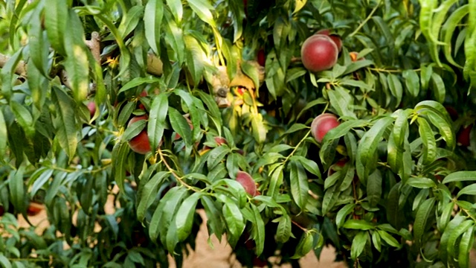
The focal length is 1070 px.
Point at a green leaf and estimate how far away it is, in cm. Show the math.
Position in the image: (76, 58)
Edge pixels: (72, 10), (80, 101)
Size in the image = √((80 − 72)² + (101 − 10)²) = 91 px
True size ≈ 13.0 cm
Distance from the camera = focal length × true size ÷ size in the image = 1070 × 13.0 ÷ 91 = 152.9 cm
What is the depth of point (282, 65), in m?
2.261
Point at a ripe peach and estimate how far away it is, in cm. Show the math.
Position in the image: (140, 138)
Edge pixels: (137, 116), (141, 153)
Size in the image = √((141 − 137)² + (153 − 116)²) = 37 px
True size ≈ 6.7 cm
Distance from the camera = focal length × true size ÷ size in the image = 1070 × 6.7 ÷ 37 = 193.8 cm
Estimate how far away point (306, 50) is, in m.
2.257
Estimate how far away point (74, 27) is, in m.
1.511
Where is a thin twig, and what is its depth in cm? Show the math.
Position in the image: (173, 171)
Edge pixels: (157, 150), (193, 190)
Size in the image = √((193 − 157)² + (190 − 150)²) = 54 px
True size ≈ 9.4 cm
Distance from the camera = focal length × true size ÷ size in the image = 1070 × 9.4 ÷ 54 = 186.3 cm
